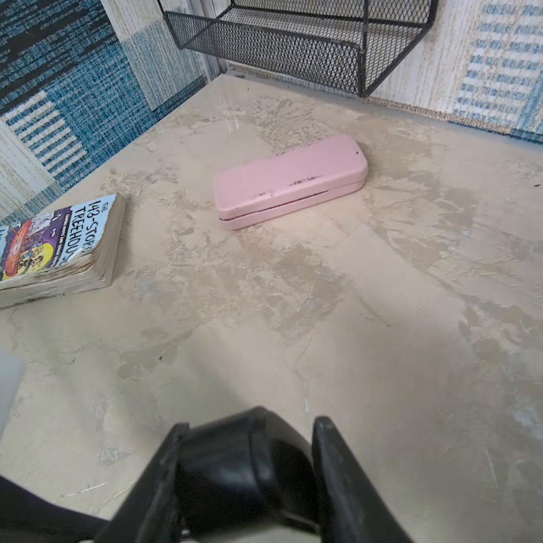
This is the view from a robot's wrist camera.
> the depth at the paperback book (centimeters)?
35.6 cm
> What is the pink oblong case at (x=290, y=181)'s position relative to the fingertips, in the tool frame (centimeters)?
4.6 cm to the right / 1.9 cm up / 25.9 cm forward
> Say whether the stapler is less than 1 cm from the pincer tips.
no
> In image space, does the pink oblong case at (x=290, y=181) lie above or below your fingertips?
above
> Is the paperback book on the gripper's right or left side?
left
